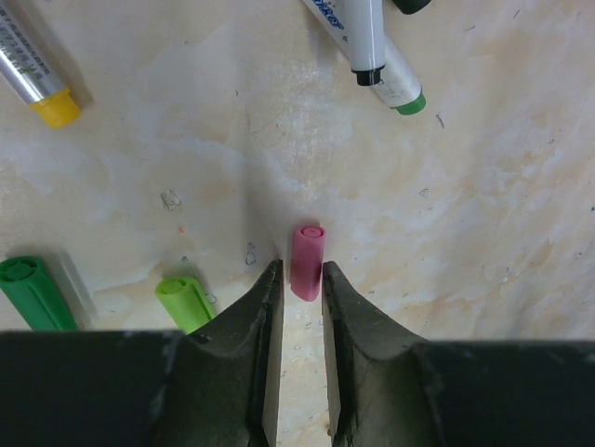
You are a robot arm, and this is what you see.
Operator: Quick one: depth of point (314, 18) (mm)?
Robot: Point (314, 18) is at a depth of 109mm.
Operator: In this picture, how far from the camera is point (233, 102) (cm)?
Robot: The estimated depth of point (233, 102) from the camera is 11cm.
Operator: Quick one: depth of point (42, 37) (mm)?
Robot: Point (42, 37) lies at roughly 91mm from the camera.
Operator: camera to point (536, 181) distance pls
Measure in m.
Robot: The depth of point (536, 181) is 0.18m.
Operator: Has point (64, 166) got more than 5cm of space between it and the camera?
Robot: yes
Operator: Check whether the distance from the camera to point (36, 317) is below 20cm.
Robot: yes
